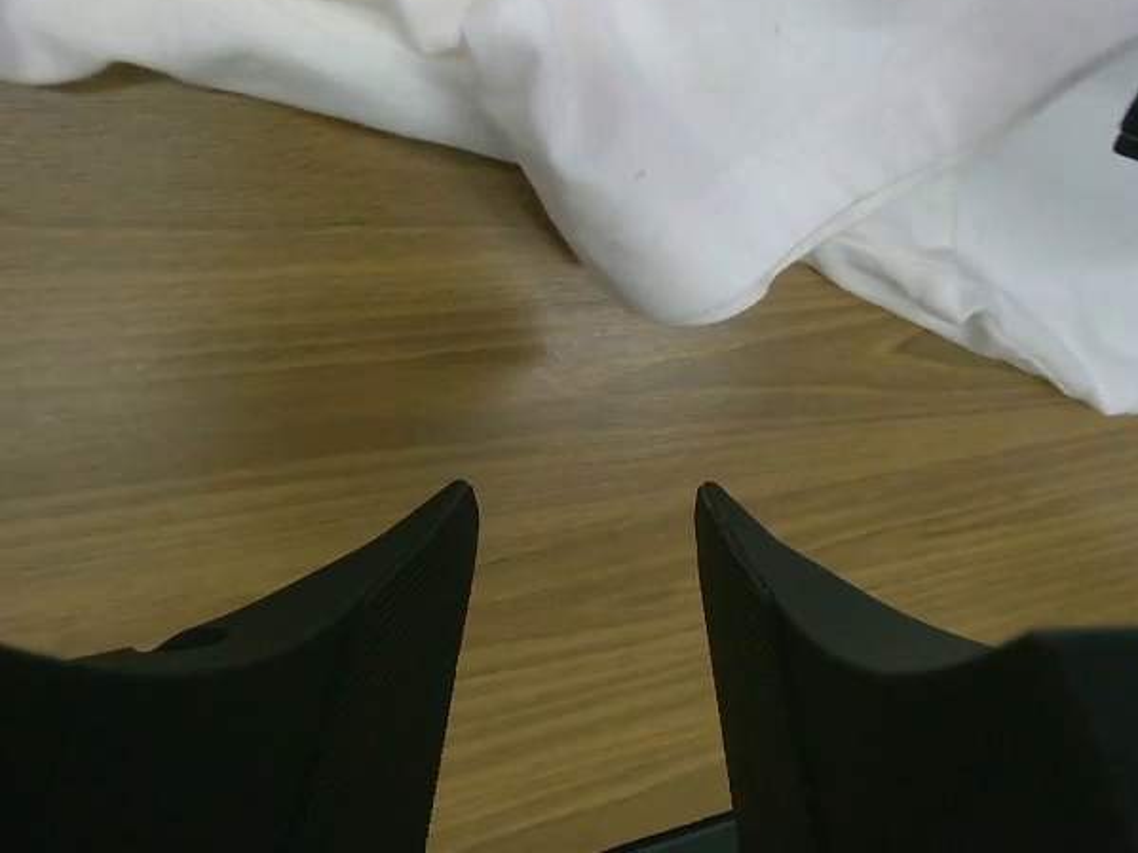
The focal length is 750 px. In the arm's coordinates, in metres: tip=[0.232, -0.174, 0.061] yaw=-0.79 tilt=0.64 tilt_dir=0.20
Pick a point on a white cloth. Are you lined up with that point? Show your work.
White cloth: pixel (719, 111)
Spot straight below the gripper: (514, 415)
Error right in the image ~ 0.051 m
Error up in the image ~ 0.074 m
Image right, in the arm's axes = (cos(yaw), sin(yaw)) = (cos(-0.79), sin(-0.79)) = (0.704, -0.710)
Image up, in the arm's axes = (-sin(yaw), cos(yaw)) = (0.710, 0.704)
Move = error right * image right + error up * image up = 0.051 * (0.704, -0.710) + 0.074 * (0.710, 0.704) = (0.088, 0.016) m
Target = tip + move = (0.232, -0.174) + (0.088, 0.016) = (0.320, -0.158) m
Length of the move = sqrt(0.088**2 + 0.016**2) = 0.089 m
Lined up (within 0.02 m)? 0.089 >= 0.02, so no
